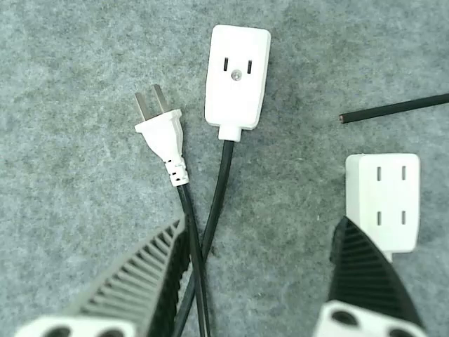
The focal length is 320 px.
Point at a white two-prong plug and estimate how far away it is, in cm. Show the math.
Pixel: (161, 130)
Opposite edges: (144, 138), (182, 133)
Span in the image = √((182 − 144)² + (138 − 133)²) = 38 px
True span ≈ 1.8 cm
Distance from the camera = focal length × true span / span in the image = 320 × 1.8 / 38 = 15.2 cm
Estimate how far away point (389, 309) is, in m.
0.079
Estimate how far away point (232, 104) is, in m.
0.148
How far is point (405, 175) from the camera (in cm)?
14.5
